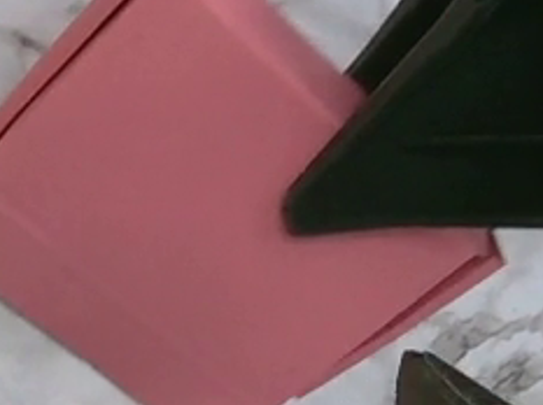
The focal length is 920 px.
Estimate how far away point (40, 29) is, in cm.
29.0
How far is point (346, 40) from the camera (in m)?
0.358
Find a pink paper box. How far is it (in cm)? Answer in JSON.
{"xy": [117, 210], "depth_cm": 25.0}
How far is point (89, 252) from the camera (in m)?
0.256
